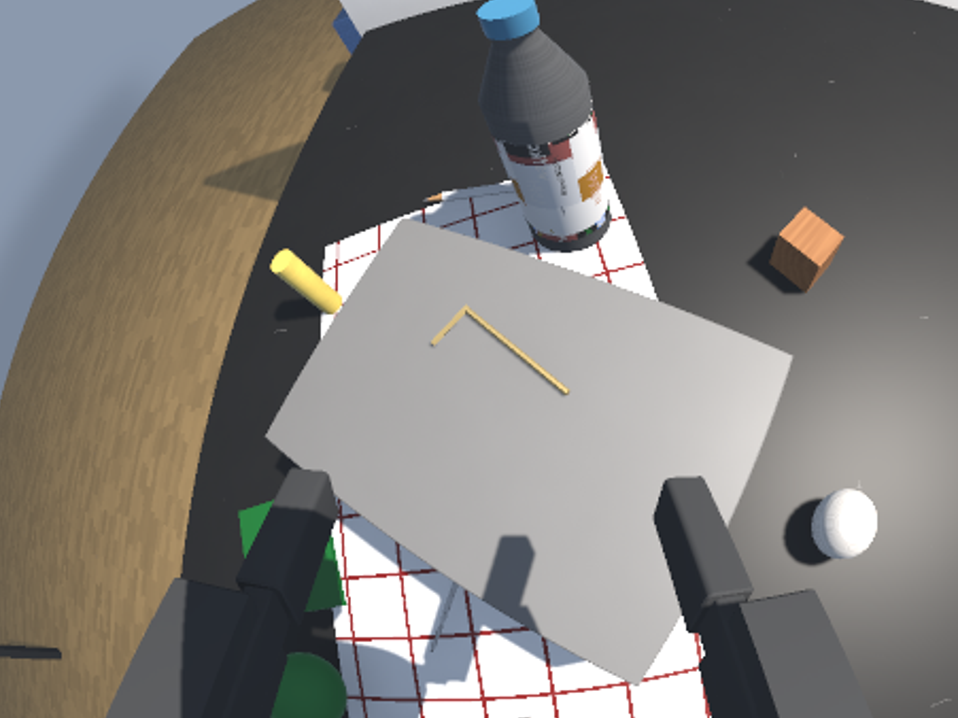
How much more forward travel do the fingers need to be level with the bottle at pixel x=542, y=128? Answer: 19.1 centimeters.
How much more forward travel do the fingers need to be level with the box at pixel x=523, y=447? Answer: 9.7 centimeters.
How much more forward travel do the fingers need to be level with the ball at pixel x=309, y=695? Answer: 2.5 centimeters.
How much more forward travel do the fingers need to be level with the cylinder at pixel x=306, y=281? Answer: 26.0 centimeters.
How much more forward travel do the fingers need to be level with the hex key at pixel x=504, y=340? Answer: 13.8 centimeters.
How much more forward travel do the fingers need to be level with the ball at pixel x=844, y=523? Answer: 5.5 centimeters.
